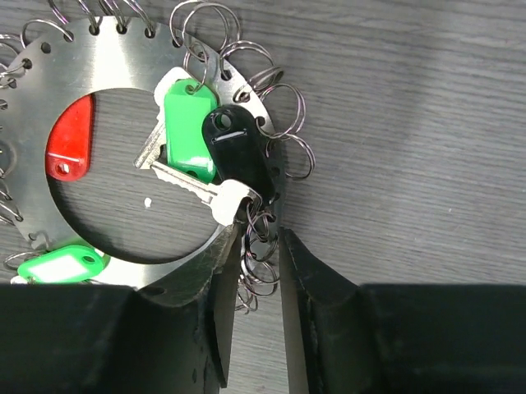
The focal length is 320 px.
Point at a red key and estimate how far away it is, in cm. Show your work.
Pixel: (68, 152)
Edges: (66, 181), (72, 104)
Span in the image = √((72 − 66)² + (181 − 104)²) = 77 px
Physical span ≈ 3.8 cm
Distance from the camera = focal length × physical span ÷ span in the image = 320 × 3.8 ÷ 77 = 15.8 cm
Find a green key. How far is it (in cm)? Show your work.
Pixel: (186, 110)
Edges: (191, 79), (191, 174)
Span in the image = 174 − 79 = 95 px
Physical span ≈ 4.1 cm
Distance from the camera = focal length × physical span ÷ span in the image = 320 × 4.1 ÷ 95 = 13.8 cm
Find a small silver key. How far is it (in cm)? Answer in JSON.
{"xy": [223, 197], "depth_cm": 14.2}
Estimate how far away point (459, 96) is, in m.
0.126
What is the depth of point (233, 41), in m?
0.130
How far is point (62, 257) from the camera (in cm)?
15.8
